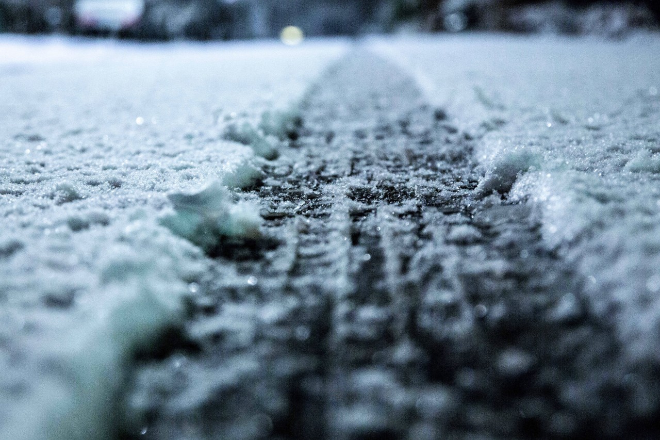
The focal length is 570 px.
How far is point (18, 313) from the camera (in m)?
0.28
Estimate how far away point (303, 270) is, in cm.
33.6
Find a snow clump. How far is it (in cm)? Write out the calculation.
Pixel: (212, 217)
Endpoints: (163, 216), (261, 221)
Size in pixels = sqrt((261 - 163)^2 + (221 - 216)^2) = 98 px
Physical size: about 6.5 cm
Distance = focal length * physical size / size in pixels = 570 * 6.5 / 98 = 37.8 cm
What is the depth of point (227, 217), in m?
0.38
